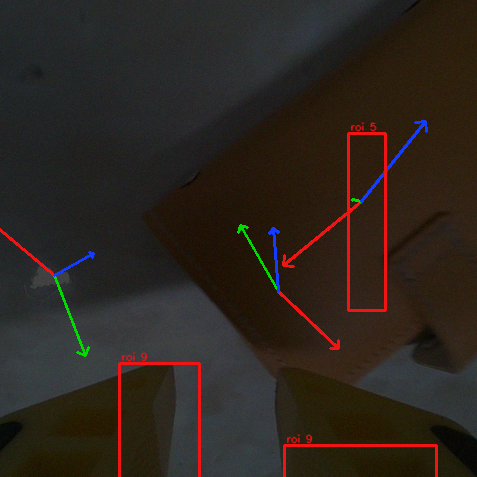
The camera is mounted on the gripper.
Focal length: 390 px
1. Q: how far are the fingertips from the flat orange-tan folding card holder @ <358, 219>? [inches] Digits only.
2.1
